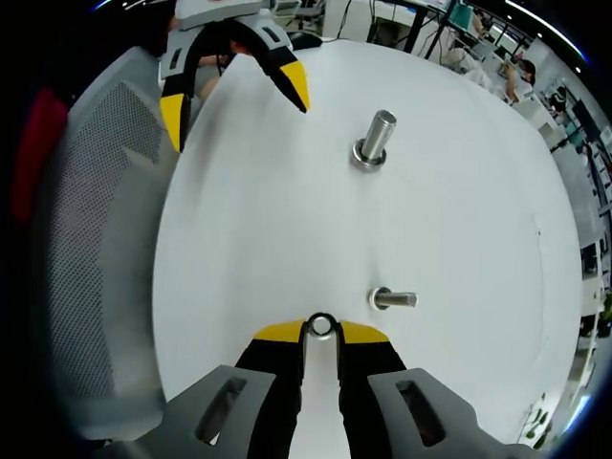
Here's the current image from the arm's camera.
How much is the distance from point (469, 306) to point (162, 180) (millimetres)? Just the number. 425
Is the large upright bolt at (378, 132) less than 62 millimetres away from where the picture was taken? no
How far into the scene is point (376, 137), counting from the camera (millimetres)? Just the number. 156
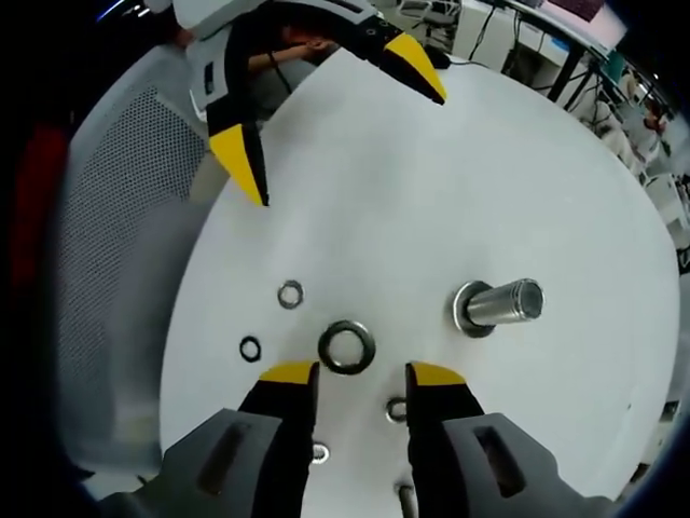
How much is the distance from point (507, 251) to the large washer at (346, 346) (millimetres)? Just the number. 138
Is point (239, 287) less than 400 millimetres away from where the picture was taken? yes
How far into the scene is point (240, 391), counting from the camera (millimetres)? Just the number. 134
